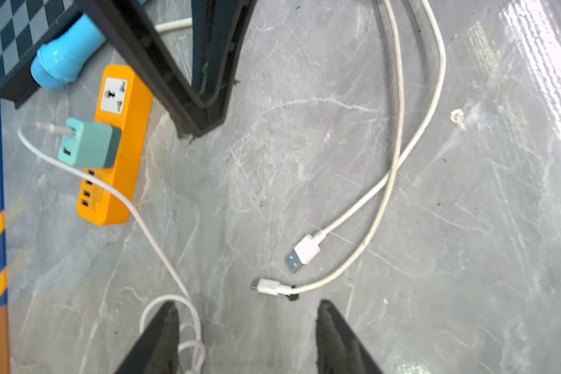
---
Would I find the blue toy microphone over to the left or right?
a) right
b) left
b
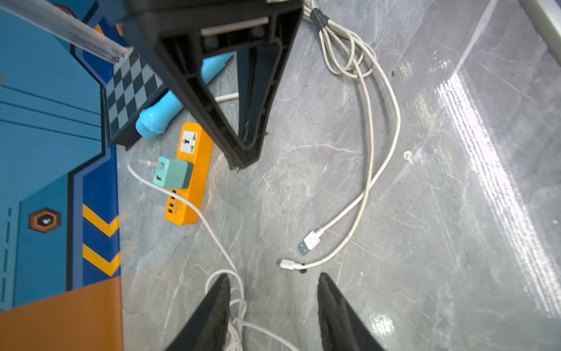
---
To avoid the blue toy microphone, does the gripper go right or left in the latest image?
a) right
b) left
a
